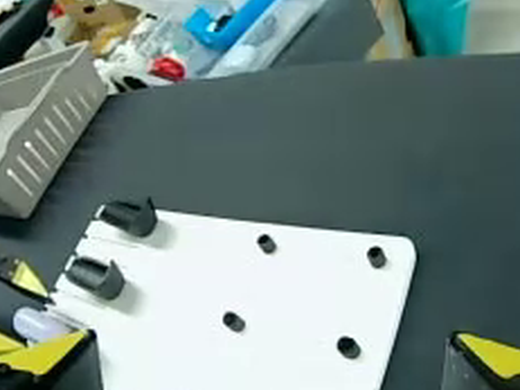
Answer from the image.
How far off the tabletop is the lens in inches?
Around 10.5 inches
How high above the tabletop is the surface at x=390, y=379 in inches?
Around 0.0 inches
